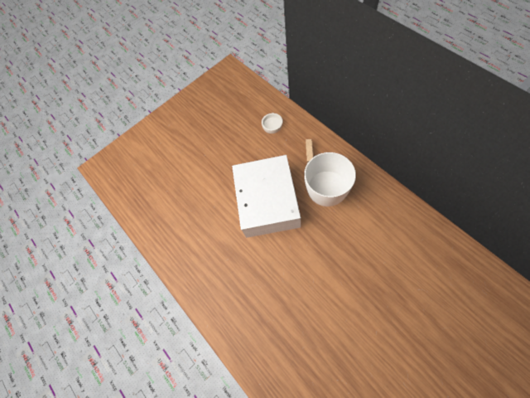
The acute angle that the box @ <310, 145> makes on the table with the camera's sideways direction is 90 degrees.
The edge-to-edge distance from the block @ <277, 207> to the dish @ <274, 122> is 11.3 cm.
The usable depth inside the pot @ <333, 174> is 7.4 cm.
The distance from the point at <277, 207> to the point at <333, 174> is 18.7 cm.
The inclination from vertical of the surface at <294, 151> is 90 degrees.
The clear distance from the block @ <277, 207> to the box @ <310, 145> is 5.1 cm.
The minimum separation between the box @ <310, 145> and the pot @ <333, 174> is 2.5 cm.
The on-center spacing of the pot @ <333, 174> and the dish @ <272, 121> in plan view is 24.1 cm.
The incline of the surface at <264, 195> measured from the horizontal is 0 degrees.
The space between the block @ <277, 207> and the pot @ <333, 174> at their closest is 3.0 cm.
